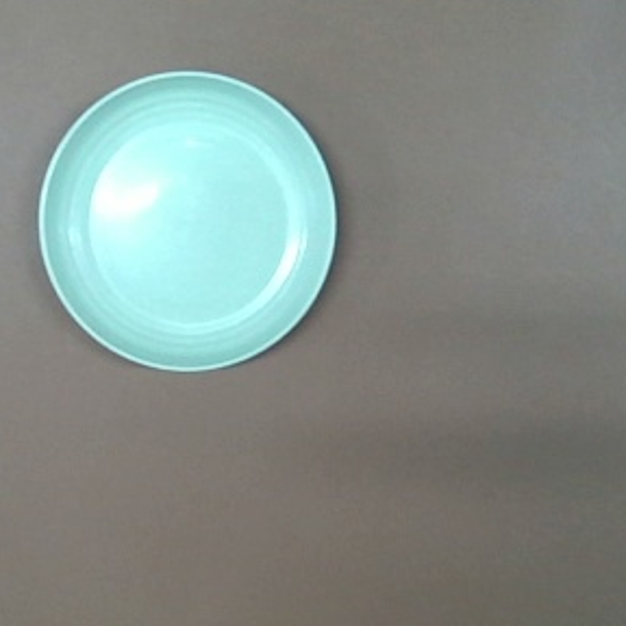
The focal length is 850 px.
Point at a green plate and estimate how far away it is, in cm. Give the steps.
Position in the image: (190, 205)
Edges: (83, 116), (292, 325)
Size in pixels = sqrt((292 - 83)^2 + (325 - 116)^2) = 296 px
Physical size: about 19.9 cm
Depth = focal length * physical size / size in pixels = 850 * 19.9 / 296 = 57.1 cm
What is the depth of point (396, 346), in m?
0.598
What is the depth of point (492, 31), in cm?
56.4
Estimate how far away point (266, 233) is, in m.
0.585
